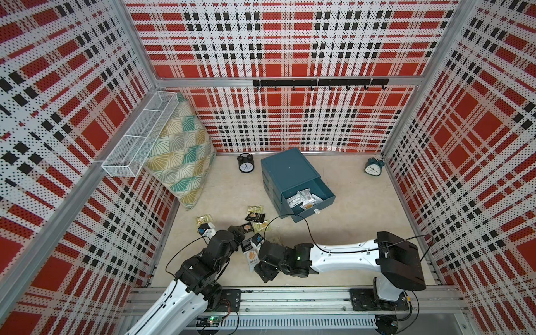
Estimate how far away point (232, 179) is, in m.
1.126
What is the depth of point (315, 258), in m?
0.539
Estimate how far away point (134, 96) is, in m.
0.808
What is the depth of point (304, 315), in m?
0.729
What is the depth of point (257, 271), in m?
0.683
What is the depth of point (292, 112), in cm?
108.7
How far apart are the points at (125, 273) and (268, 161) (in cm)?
68.0
